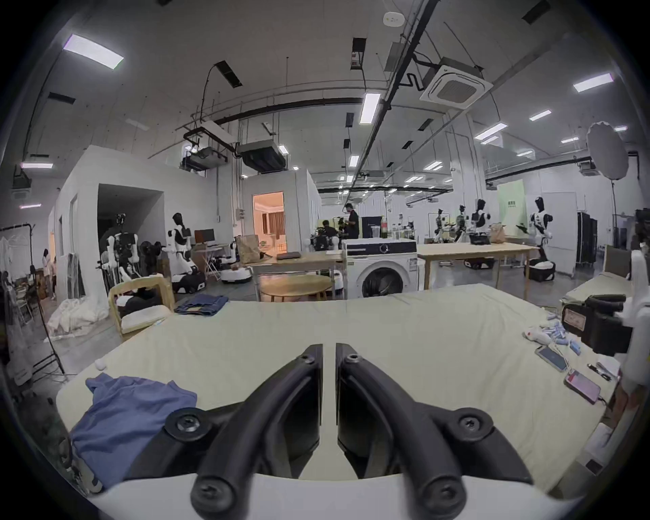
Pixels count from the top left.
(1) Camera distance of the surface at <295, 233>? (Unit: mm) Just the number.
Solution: 6374
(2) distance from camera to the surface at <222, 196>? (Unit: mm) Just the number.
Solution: 5474
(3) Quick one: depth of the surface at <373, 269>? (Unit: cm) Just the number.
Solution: 147.9
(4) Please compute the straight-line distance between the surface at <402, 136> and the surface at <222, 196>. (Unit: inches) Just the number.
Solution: 307.1
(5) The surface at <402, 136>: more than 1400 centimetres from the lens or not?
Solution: No.
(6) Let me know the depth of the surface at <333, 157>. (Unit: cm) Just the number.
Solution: 807.2
